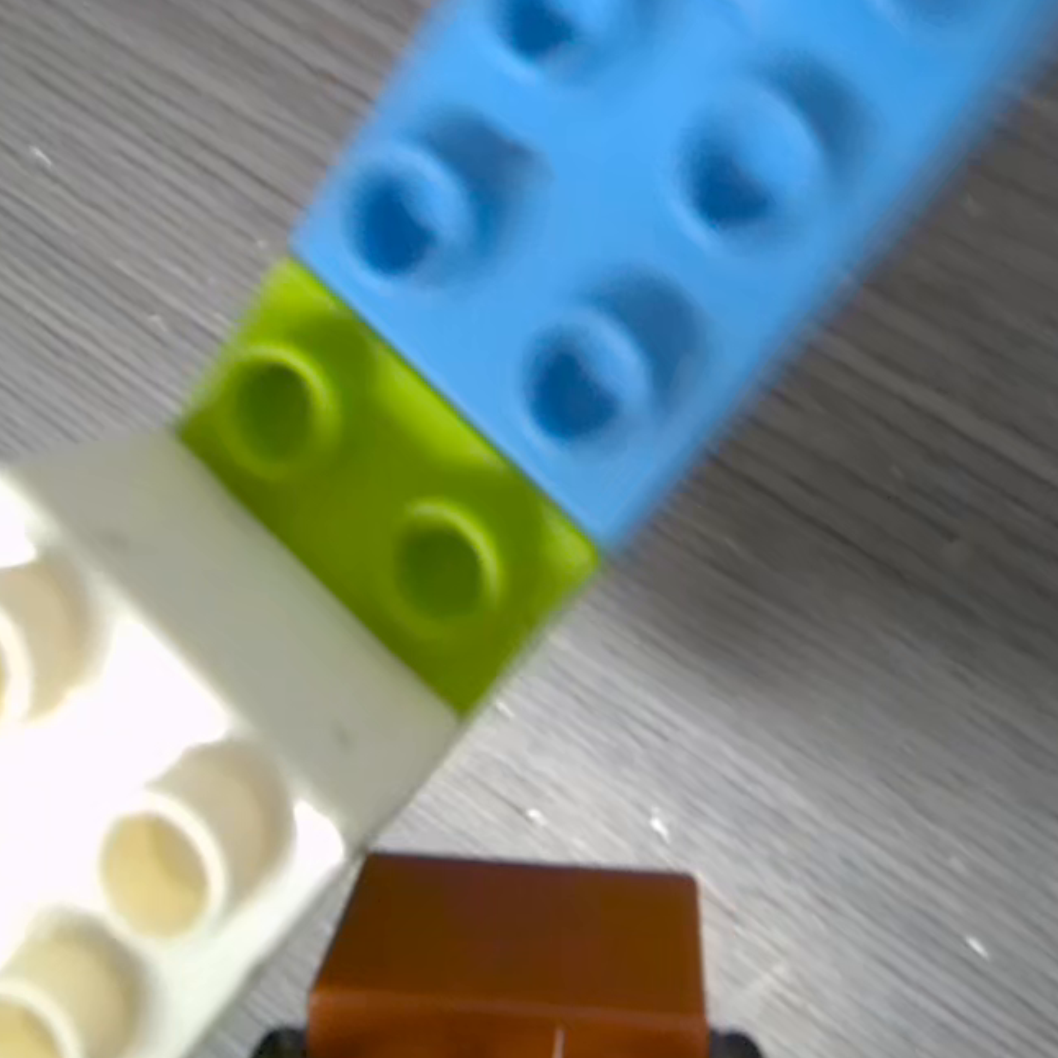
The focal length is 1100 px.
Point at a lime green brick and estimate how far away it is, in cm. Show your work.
Pixel: (377, 483)
Edge pixels: (230, 344), (533, 636)
Apparent size = sqrt((533 - 230)^2 + (636 - 344)^2) = 421 px
True size ≈ 3.3 cm
Distance = focal length * true size / apparent size = 1100 * 3.3 / 421 = 8.6 cm
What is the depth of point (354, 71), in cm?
15.8
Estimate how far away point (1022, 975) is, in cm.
14.7
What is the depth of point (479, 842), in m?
0.167
